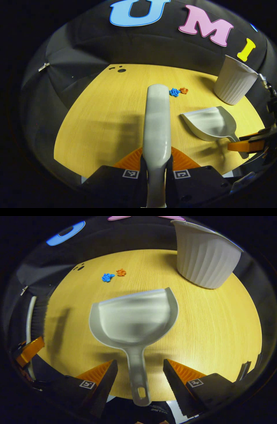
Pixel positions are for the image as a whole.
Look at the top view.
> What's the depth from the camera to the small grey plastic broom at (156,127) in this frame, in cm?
About 11.6 cm
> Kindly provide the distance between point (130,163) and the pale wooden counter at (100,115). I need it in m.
About 0.264 m
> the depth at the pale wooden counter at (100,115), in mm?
About 319 mm
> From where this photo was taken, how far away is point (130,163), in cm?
About 9.0 cm
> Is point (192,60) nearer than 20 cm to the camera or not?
No
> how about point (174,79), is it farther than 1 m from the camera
No
